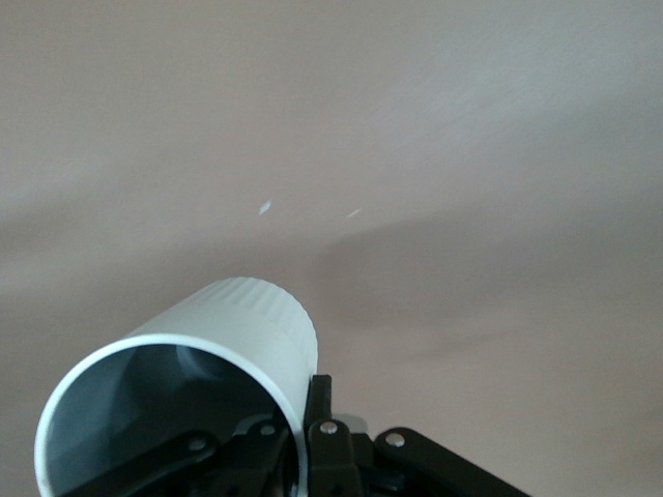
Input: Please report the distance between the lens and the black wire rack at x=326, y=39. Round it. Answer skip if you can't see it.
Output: skip
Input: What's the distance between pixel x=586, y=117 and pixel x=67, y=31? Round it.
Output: 0.38 metres
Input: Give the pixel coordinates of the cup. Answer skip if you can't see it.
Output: x=207, y=383
